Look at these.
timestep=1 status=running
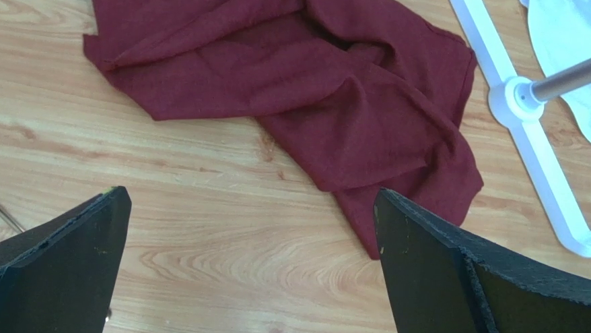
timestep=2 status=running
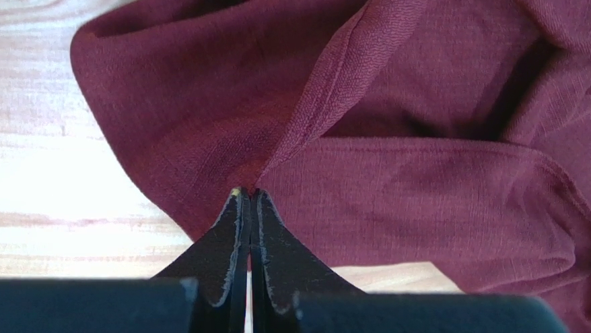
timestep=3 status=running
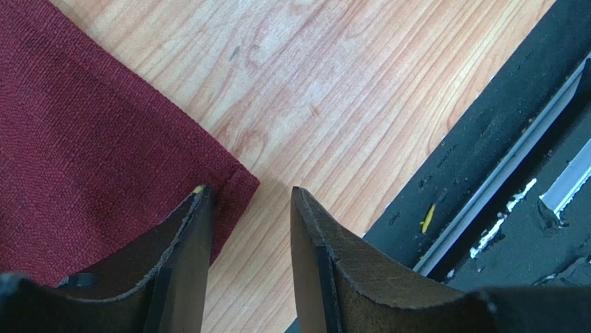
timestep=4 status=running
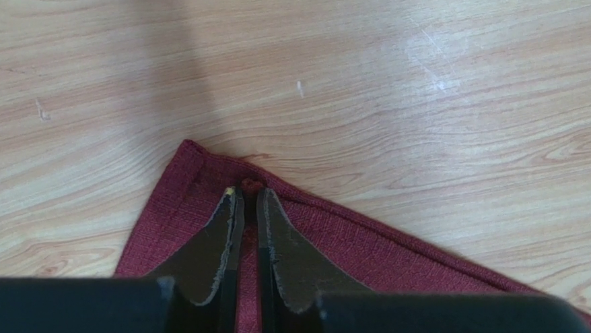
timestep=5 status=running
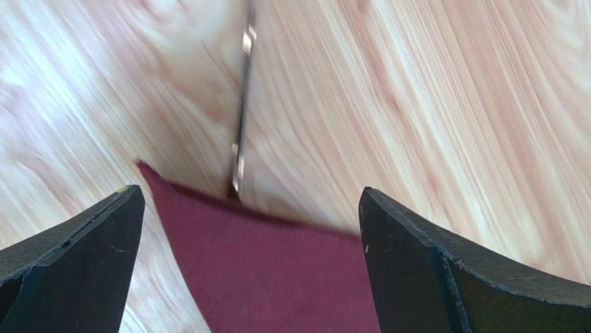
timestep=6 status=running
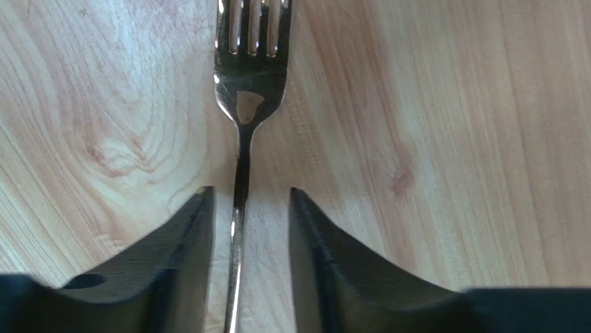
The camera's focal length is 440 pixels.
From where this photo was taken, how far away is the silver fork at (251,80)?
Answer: around 141 mm
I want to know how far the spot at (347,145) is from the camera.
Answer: around 153 mm
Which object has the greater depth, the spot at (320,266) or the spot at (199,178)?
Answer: the spot at (199,178)
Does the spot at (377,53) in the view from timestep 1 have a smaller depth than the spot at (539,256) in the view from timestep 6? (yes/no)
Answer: no
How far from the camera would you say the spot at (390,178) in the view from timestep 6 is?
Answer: around 159 mm
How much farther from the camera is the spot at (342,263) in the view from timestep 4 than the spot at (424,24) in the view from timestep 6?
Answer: 29 mm
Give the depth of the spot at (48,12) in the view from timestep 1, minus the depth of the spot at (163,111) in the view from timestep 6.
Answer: 224 mm
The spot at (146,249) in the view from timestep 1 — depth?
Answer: around 358 mm
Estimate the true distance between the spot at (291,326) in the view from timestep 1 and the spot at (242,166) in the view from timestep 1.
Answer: around 149 mm
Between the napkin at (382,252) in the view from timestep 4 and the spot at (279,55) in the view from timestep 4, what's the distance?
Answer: around 83 mm
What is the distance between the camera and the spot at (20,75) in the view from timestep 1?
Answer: around 348 mm
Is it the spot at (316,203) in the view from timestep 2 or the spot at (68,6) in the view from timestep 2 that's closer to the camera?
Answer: the spot at (68,6) in the view from timestep 2
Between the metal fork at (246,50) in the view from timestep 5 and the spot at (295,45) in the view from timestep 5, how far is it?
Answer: around 26 mm
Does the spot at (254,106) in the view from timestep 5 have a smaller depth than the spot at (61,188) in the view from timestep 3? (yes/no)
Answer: no
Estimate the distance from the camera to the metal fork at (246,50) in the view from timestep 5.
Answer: around 211 mm
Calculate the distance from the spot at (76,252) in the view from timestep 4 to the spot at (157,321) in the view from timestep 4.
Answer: around 147 mm
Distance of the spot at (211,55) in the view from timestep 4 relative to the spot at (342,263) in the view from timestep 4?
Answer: around 90 mm
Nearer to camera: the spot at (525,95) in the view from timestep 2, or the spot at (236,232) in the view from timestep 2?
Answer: the spot at (236,232) in the view from timestep 2
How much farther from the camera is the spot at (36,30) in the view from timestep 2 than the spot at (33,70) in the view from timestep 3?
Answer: 61 mm
